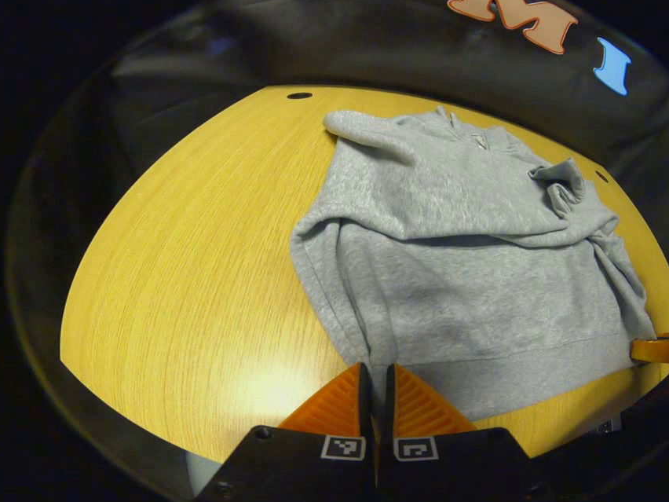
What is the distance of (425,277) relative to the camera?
0.163 m

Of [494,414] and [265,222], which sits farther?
[265,222]

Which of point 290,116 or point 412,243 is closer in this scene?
point 412,243

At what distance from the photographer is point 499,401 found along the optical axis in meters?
0.108

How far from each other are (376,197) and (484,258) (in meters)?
0.107

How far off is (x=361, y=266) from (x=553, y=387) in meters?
0.183

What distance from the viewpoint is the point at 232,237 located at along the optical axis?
0.663 ft

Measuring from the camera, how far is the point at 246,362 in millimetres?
142

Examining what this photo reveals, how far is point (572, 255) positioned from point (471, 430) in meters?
0.247

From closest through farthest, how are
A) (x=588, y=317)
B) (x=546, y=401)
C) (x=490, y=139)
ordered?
(x=546, y=401)
(x=588, y=317)
(x=490, y=139)

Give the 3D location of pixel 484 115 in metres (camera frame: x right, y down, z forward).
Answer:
(0.328, -0.374, 0.434)

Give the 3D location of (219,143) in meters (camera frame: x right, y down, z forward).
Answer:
(-0.171, -0.173, 0.304)

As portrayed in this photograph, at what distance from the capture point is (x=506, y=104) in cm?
38.1

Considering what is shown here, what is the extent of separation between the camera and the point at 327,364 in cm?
14.2

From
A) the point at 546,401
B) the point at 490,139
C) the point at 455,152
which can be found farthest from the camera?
the point at 490,139

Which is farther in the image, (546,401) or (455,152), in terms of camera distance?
(455,152)

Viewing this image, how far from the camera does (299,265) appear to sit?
0.572 ft

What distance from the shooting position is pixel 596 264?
0.554 ft

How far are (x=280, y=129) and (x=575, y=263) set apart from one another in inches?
16.64

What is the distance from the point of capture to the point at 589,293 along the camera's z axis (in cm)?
14.7

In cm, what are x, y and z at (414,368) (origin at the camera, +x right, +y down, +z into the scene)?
(4.6, 8.1, 13.1)

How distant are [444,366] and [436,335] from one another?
0.080 feet

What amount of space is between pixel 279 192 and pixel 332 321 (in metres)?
0.150
